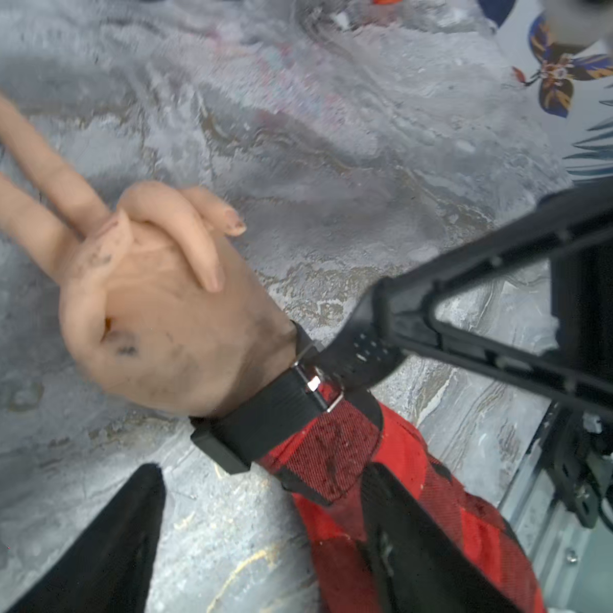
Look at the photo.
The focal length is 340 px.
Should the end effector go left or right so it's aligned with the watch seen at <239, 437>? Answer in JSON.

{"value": "left"}

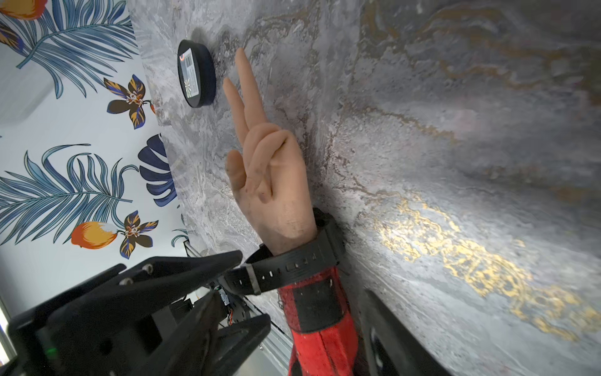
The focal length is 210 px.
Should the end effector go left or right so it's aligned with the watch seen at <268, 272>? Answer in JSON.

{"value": "left"}

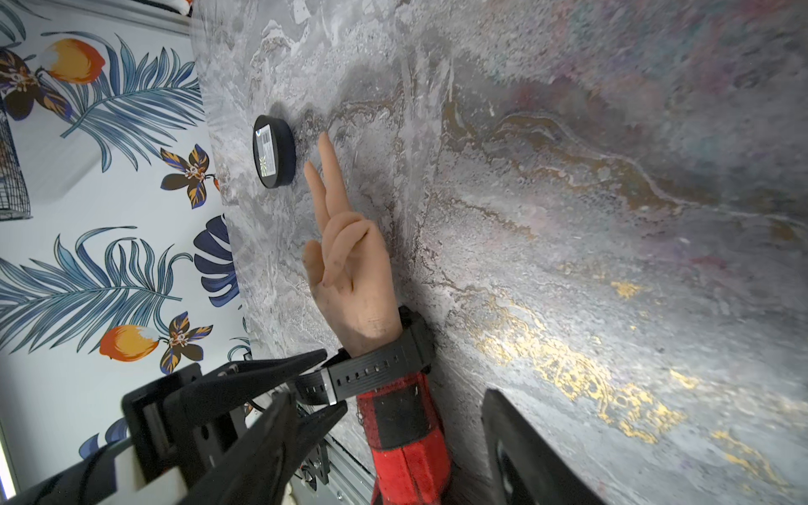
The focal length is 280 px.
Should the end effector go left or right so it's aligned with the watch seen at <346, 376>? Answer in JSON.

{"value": "left"}

